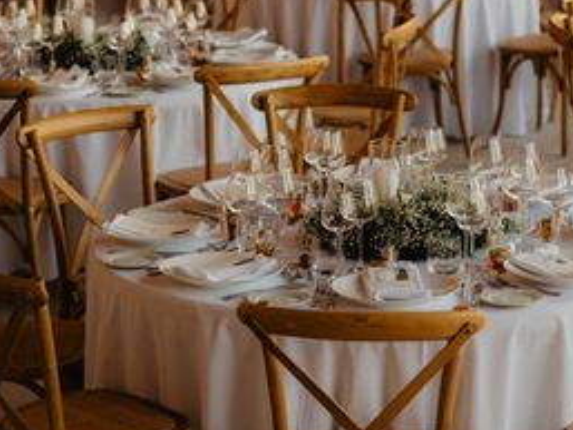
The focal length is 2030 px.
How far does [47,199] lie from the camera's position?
18.7 ft

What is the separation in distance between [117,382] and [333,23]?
4448 mm

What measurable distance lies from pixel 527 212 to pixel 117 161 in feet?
4.42

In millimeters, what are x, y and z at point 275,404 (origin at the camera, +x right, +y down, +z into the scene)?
(-22, 383, 4117)

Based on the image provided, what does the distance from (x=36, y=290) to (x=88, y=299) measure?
632mm

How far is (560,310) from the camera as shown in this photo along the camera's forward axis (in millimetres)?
4411

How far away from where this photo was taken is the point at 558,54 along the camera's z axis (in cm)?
888

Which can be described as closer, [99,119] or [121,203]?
[99,119]

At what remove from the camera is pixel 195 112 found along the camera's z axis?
679cm

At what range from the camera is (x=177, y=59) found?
23.7ft

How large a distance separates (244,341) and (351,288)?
267mm

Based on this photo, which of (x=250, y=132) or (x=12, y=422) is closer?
(x=12, y=422)

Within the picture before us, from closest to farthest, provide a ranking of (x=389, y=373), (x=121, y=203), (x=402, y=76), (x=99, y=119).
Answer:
(x=389, y=373)
(x=99, y=119)
(x=121, y=203)
(x=402, y=76)

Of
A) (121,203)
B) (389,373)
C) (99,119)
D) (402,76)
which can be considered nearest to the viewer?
(389,373)

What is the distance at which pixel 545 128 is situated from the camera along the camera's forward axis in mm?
9492

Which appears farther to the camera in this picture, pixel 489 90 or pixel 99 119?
pixel 489 90

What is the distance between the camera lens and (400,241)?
4689 millimetres

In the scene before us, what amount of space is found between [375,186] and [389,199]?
54 mm

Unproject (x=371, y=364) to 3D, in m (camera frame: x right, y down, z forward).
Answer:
(0.18, 0.32, 4.31)

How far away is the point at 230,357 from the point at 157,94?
2.49 meters

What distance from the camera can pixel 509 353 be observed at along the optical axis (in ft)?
14.4

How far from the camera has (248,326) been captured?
409 cm

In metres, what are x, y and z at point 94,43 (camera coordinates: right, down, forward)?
(-0.66, -0.59, 7.02)
